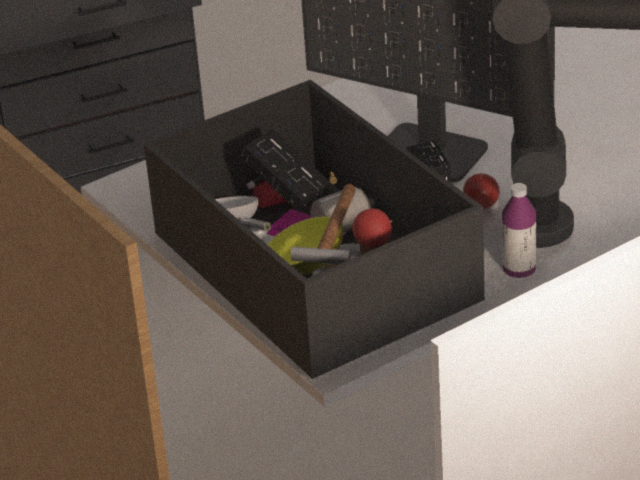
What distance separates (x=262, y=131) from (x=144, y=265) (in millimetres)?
1477

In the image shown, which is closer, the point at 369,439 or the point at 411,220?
the point at 411,220

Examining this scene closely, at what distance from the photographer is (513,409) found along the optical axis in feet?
11.369

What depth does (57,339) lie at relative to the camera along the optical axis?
373.6cm

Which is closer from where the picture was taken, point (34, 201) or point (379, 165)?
point (34, 201)

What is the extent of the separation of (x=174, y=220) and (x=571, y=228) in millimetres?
800

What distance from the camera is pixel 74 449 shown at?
3.900 metres

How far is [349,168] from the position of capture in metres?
4.207

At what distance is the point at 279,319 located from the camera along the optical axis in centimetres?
380.6

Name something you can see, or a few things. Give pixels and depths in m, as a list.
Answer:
- monitor (418, 61): 4.252 m

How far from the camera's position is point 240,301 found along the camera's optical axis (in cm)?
393.8

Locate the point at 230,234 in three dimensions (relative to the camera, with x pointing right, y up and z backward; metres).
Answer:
(-0.170, 0.010, -3.858)

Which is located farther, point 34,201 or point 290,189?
point 290,189

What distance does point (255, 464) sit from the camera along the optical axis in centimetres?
490.9

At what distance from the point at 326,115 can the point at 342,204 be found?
292 mm

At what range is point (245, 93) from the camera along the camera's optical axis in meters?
6.339

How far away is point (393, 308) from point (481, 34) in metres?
0.665

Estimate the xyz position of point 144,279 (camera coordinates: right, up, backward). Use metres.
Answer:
(-0.481, -0.108, -5.562)
